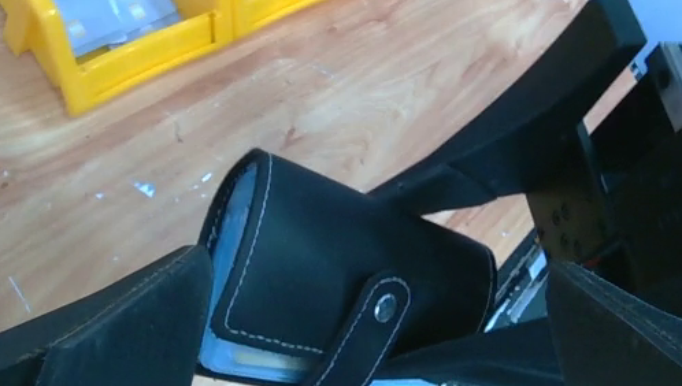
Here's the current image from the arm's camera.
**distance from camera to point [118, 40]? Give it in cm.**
Approximately 38.7 cm.

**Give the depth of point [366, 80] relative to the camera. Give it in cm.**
About 50.6 cm from the camera.

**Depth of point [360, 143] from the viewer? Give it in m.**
0.486 m, roughly.

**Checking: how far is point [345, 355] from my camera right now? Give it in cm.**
Roughly 18.8 cm.

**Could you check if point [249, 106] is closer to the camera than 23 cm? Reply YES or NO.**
NO.

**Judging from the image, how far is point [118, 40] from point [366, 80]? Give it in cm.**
Estimated: 20.3 cm.

